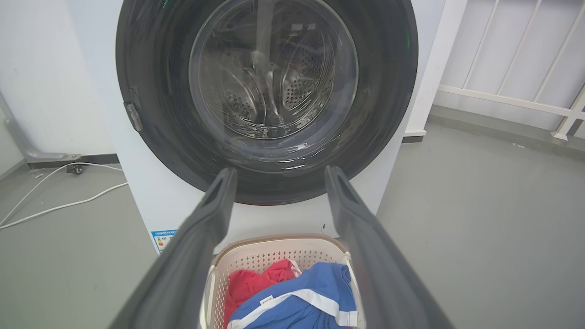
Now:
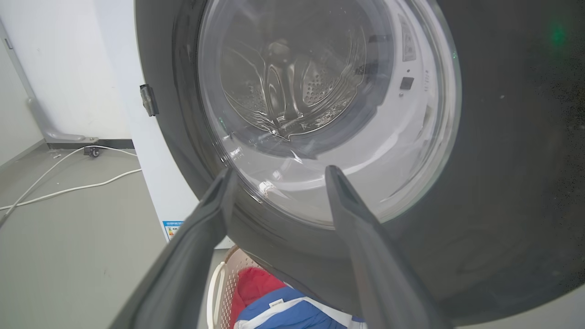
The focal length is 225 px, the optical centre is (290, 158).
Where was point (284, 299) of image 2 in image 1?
[274, 296]
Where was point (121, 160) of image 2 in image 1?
[106, 175]
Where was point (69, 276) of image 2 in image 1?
[60, 294]
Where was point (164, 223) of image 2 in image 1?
[153, 233]
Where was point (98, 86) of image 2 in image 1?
[78, 103]
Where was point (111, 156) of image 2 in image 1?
[95, 172]
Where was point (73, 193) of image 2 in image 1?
[58, 211]
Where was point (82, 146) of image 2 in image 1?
[65, 164]
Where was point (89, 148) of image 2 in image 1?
[72, 165]
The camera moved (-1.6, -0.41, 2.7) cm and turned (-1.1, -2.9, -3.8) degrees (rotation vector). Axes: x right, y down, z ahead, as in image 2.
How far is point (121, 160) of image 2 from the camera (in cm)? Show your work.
Match in image 1: (106, 175)
Lens distortion: small
Without the rotation = (106, 175) rotated by (1.1, 2.9, 3.8) degrees = (124, 159)
Shift in x = 124 − 121 = 3 px, too small to triangulate
Estimated depth ≈ 96.5 cm
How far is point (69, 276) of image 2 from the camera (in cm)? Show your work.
Match in image 1: (60, 294)
Lens distortion: too large to triangulate
Estimated depth ≈ 53.6 cm
